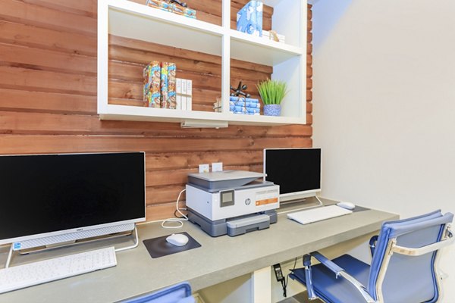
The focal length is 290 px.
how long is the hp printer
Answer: approx. 0.40 m
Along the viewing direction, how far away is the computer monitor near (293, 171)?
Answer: approx. 1.59 m
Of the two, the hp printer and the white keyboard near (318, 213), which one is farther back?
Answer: the white keyboard
